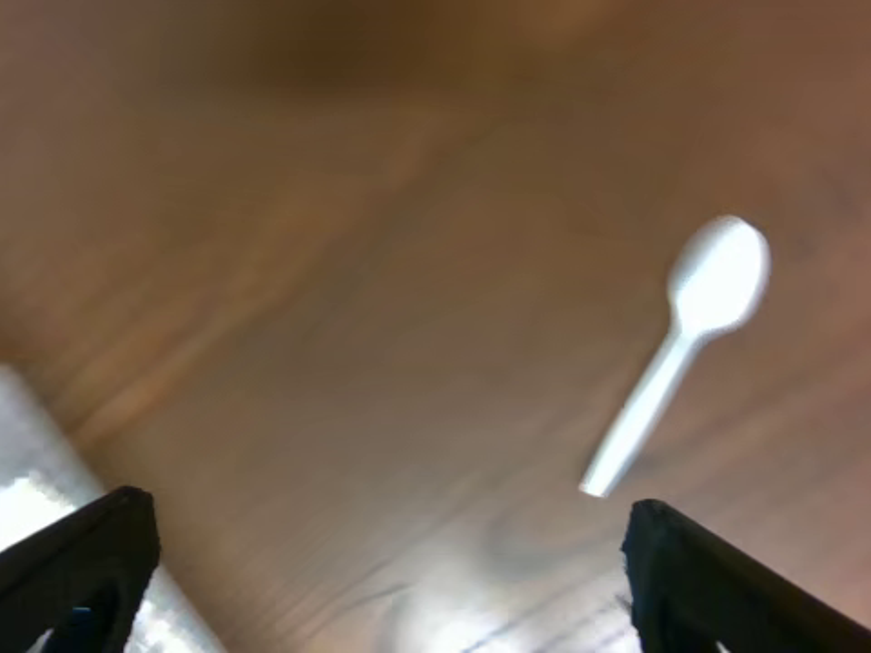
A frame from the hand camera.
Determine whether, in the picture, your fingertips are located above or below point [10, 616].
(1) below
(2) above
2
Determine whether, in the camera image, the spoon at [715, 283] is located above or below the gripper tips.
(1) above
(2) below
1
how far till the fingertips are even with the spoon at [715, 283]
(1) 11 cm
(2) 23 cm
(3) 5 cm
2
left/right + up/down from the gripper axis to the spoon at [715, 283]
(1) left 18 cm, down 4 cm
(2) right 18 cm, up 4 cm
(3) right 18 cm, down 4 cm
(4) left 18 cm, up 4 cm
3
